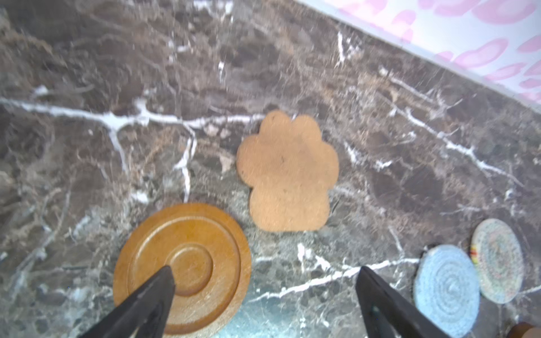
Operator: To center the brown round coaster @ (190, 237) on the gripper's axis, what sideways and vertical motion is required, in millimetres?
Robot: 63 left; 38 down
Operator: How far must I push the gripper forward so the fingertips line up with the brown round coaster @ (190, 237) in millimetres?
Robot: 63
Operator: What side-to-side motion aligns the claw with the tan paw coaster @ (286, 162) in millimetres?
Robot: 27 right
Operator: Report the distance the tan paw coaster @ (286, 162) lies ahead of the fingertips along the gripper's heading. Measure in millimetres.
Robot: 123
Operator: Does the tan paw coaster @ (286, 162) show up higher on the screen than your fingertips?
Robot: yes
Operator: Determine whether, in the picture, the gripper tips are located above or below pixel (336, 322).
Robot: above
